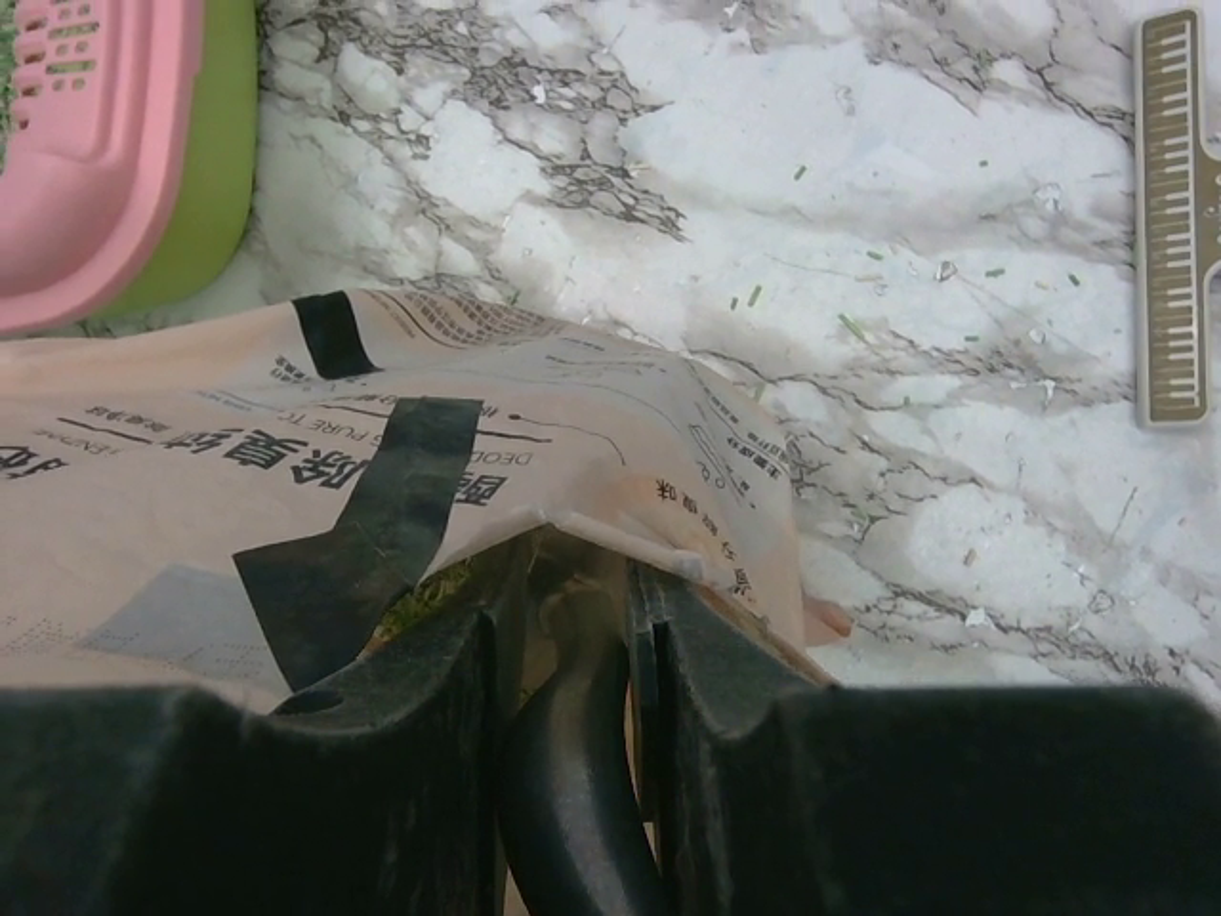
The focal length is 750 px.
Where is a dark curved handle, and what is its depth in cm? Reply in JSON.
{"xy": [573, 764], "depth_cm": 9.3}
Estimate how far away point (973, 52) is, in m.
0.287
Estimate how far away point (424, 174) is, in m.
0.334
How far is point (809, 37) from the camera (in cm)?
30.0
